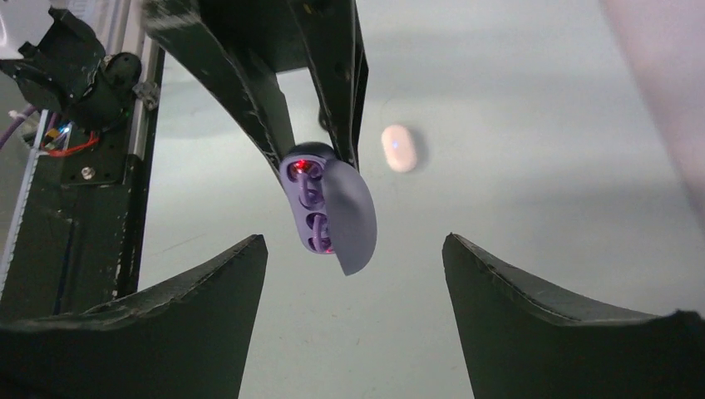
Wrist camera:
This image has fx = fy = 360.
**Quick one: depth of the surface at (545, 134) (meters)? Tell me briefly.**
Looks like 0.498m.

**Quick one: depth of the surface at (20, 287) (meters)? Tell me briefly.**
Looks like 0.389m.

**Quick one: depth of the surface at (542, 135) (meters)? Tell me briefly.**
Looks like 0.497m.

**Quick one: depth of the surface at (214, 211) (meters)? Tell me briefly.**
Looks like 0.435m.

